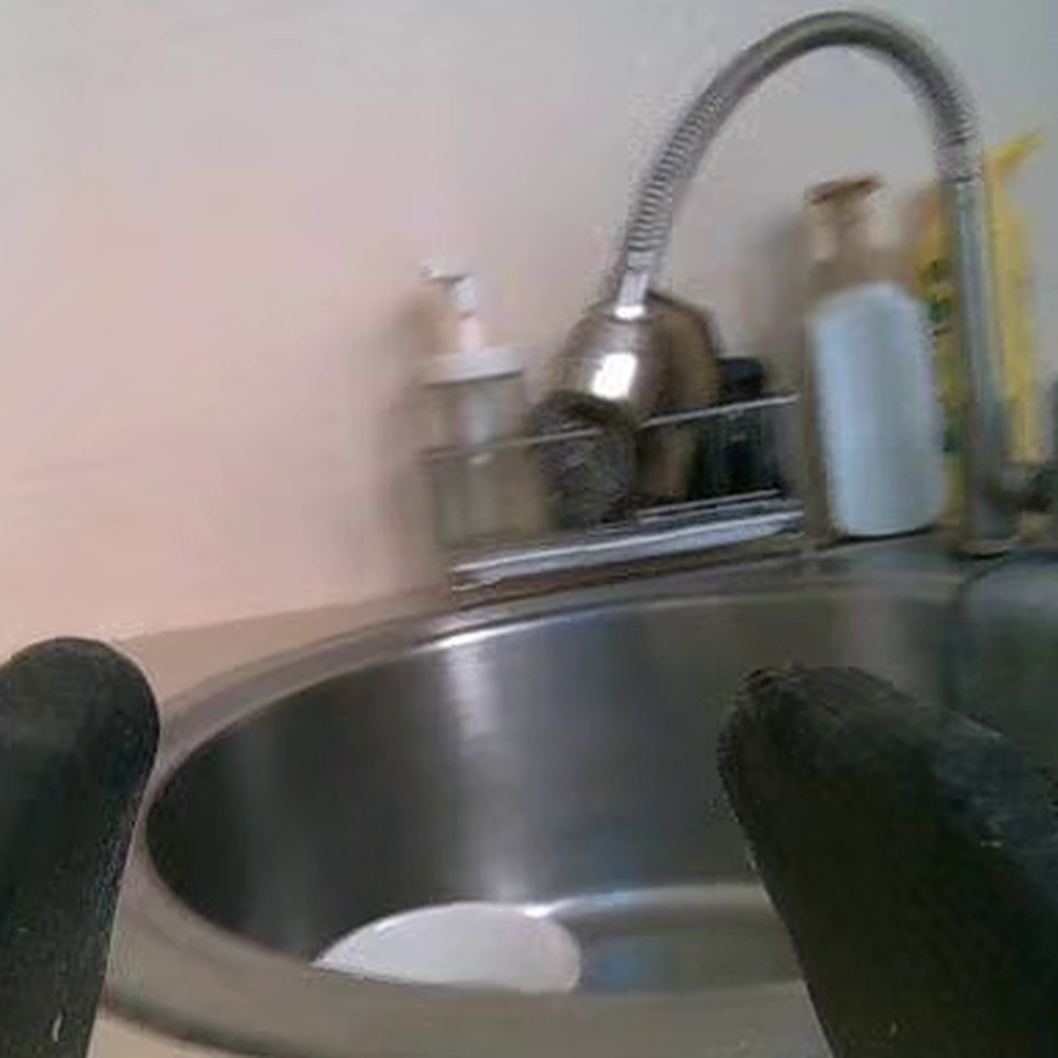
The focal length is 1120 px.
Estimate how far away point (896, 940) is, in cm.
7.5
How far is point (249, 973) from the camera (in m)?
0.282
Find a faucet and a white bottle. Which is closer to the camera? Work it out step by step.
Faucet: pixel (990, 502), depth ≈ 55.2 cm
White bottle: pixel (880, 433), depth ≈ 61.0 cm
Comparison: 55.2 < 61.0
Answer: faucet
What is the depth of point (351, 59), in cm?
67.4
